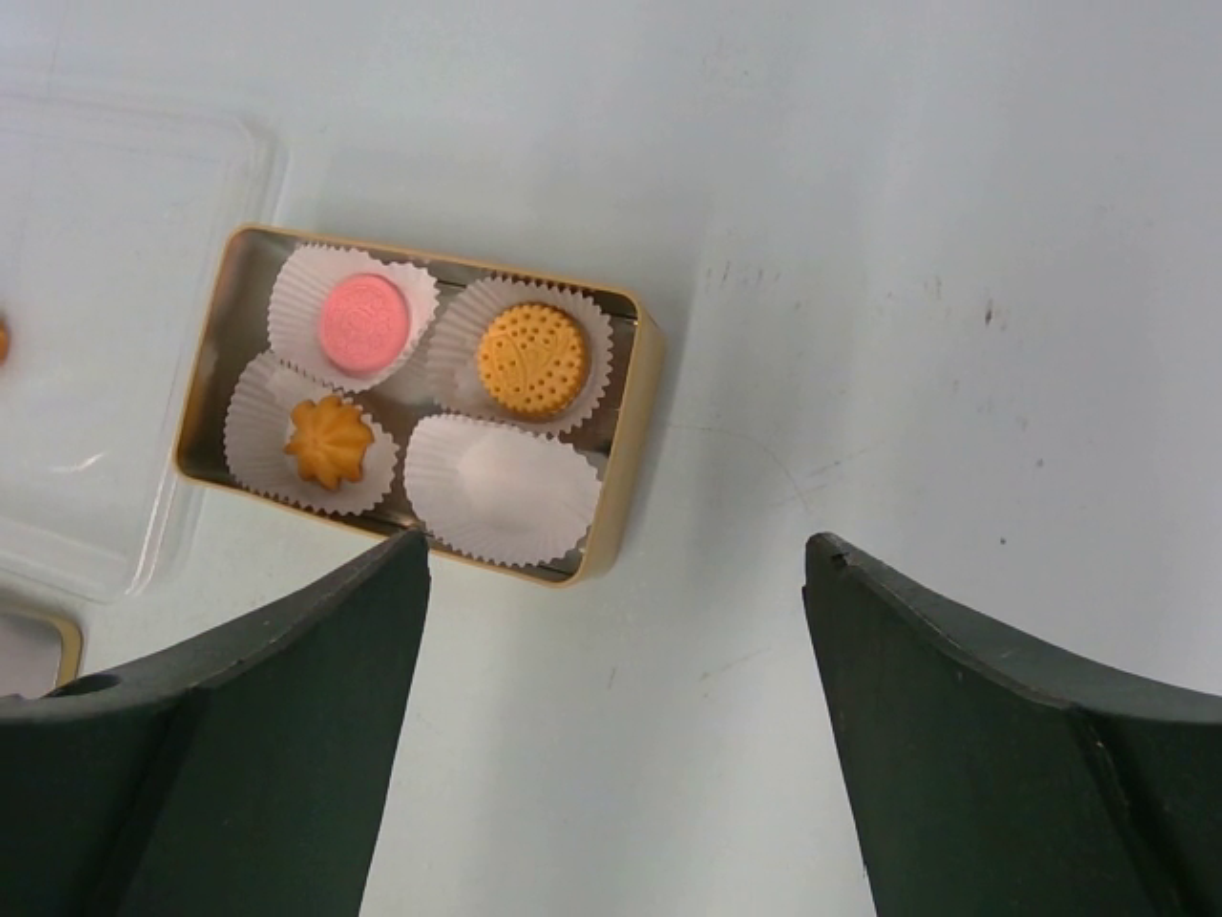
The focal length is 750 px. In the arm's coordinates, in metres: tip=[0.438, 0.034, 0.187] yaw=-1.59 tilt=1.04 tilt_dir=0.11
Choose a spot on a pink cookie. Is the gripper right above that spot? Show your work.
Pink cookie: at (356, 318)
Going straight down, the gripper lands at: (707, 556)
Gap right in the image ≈ -0.156 m
Gap up in the image ≈ 0.110 m
Image right, in the arm's axes = (cos(yaw), sin(yaw)) = (cos(-1.59), sin(-1.59)) = (-0.019, -1.000)
Image up, in the arm's axes = (-sin(yaw), cos(yaw)) = (1.000, -0.019)
Move = gap right × image right + gap up × image up = -0.156 × (-0.019, -1.000) + 0.110 × (1.000, -0.019) = (0.113, 0.154) m
New position = tip + move = (0.438, 0.034) + (0.113, 0.154) = (0.551, 0.188) m
Distance to move = √(0.113² + 0.154²) = 0.191 m
Lined up (within 0.02 m)? 0.191 ≥ 0.02, so no
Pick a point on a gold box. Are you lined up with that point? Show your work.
Gold box: at (631, 440)
Going straight down, the gripper lands at: (707, 556)
Gap right in the image ≈ -0.027 m
Gap up in the image ≈ 0.046 m
Image right, in the arm's axes = (cos(yaw), sin(yaw)) = (cos(-1.59), sin(-1.59)) = (-0.019, -1.000)
Image up, in the arm's axes = (-sin(yaw), cos(yaw)) = (1.000, -0.019)
Move = gap right × image right + gap up × image up = -0.027 × (-0.019, -1.000) + 0.046 × (1.000, -0.019) = (0.047, 0.026) m
New position = tip + move = (0.438, 0.034) + (0.047, 0.026) = (0.485, 0.060) m
Distance to move = √(0.047² + 0.026²) = 0.054 m
Lined up (within 0.02 m)? 0.054 ≥ 0.02, so no
